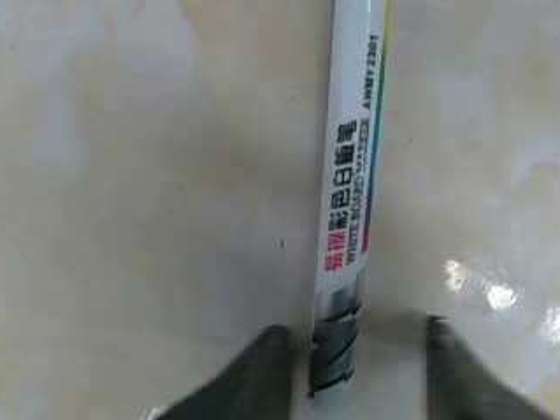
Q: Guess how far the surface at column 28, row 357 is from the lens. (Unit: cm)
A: 15.6
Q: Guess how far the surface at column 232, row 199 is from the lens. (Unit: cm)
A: 14.7
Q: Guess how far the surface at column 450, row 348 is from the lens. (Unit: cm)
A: 12.3
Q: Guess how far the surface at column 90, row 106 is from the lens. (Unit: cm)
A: 14.5
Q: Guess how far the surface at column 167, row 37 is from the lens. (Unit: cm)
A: 14.2
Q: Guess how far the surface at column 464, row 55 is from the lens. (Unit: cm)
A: 13.8
